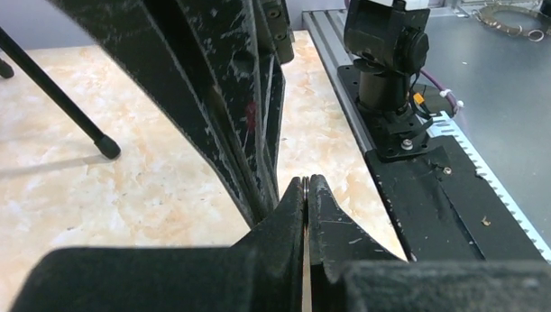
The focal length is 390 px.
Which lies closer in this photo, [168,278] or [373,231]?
[168,278]

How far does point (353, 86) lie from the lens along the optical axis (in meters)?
0.534

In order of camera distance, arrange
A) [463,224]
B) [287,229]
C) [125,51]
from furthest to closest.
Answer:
1. [463,224]
2. [125,51]
3. [287,229]

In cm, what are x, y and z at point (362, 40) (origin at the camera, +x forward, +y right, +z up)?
(40.6, 9.4, 12.4)

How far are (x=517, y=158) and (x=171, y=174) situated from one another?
1.285 feet

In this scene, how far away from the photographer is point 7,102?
0.543 metres

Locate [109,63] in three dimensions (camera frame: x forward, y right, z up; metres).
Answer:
(0.609, -0.252, 0.142)

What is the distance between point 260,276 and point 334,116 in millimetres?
472

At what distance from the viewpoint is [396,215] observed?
38.0 cm

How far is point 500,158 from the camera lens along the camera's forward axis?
0.429 metres

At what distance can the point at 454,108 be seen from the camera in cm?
49.4

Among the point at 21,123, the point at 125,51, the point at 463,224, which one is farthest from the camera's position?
the point at 21,123

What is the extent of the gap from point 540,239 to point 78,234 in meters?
0.434

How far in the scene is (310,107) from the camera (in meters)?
0.514

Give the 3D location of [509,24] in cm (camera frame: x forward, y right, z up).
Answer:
(66.1, 42.6, 23.9)

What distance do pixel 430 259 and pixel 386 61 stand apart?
204 millimetres

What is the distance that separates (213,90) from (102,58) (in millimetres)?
562

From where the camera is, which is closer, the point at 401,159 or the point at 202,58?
the point at 202,58

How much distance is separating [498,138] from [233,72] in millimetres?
434

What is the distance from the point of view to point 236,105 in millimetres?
137

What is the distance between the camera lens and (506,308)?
3.1 cm

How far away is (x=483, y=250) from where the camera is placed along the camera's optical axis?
342 millimetres
